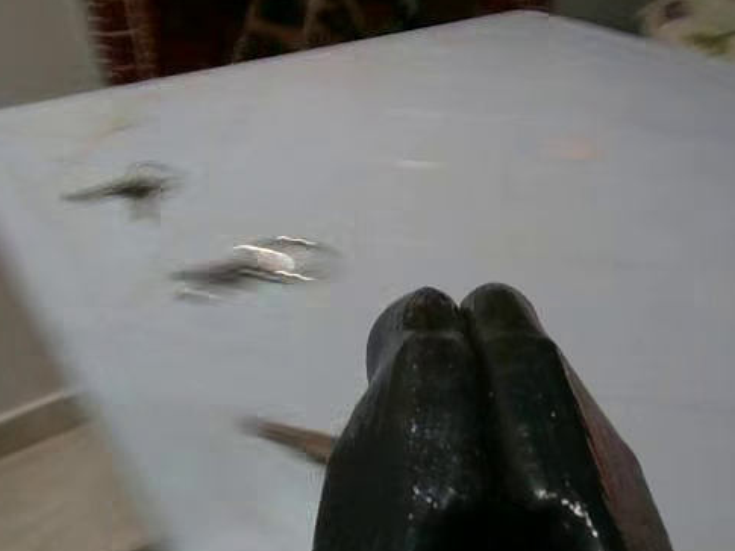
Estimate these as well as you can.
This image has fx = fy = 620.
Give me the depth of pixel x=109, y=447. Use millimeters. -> Estimated at 250 mm.
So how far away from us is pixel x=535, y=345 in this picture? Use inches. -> 2.9 in.
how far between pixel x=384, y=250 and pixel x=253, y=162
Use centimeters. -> About 15.9 cm.
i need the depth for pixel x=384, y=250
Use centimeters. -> Approximately 36.2 cm.
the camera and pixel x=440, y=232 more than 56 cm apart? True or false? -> False.
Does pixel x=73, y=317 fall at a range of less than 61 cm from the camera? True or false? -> True.
